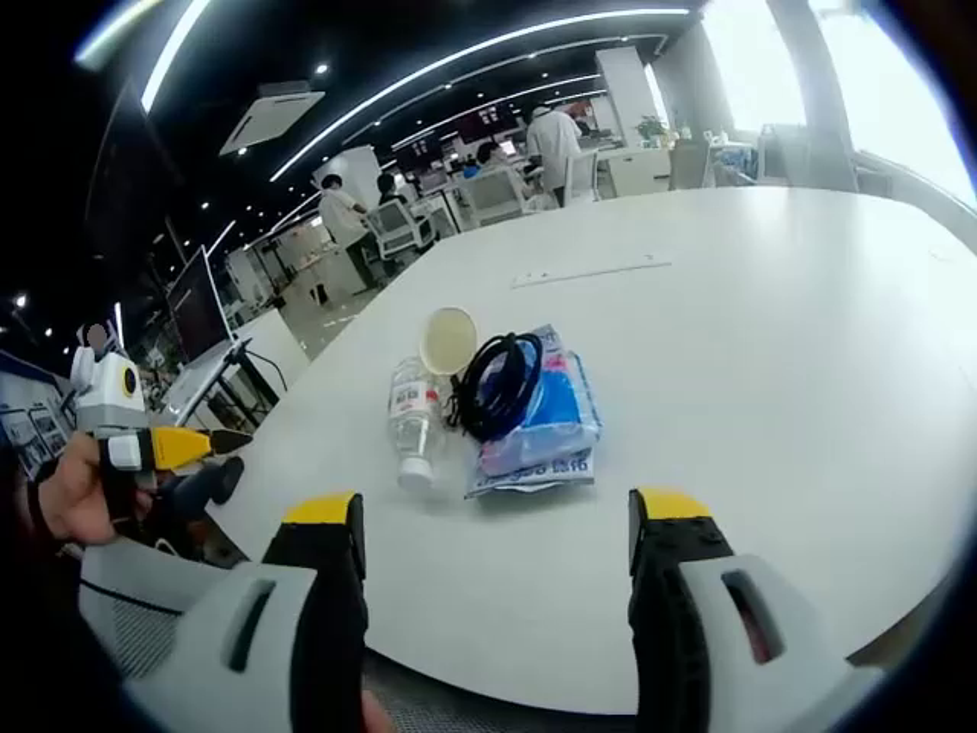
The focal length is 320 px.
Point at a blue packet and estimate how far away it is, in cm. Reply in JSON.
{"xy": [542, 428], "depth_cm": 24.1}
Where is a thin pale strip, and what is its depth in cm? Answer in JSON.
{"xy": [593, 272], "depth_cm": 52.3}
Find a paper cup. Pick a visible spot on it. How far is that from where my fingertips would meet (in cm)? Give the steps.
Where the fingertips would meet: pixel (521, 493), depth ≈ 12.8 cm
Paper cup: pixel (449, 339), depth ≈ 35.3 cm
Ahead = object depth - fingertip depth = 35.3 - 12.8 = 22.5 cm
Right of the fingertips ≈ -6.1 cm
Down from the fingertips ≈ -7.9 cm
Total distance = √(ahead² + right² + down²) = √(22.5² + (-6.1)² + (-7.9)²) = 24.6 cm
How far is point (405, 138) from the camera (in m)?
4.336
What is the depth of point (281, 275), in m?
4.499
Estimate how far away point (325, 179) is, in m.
2.957
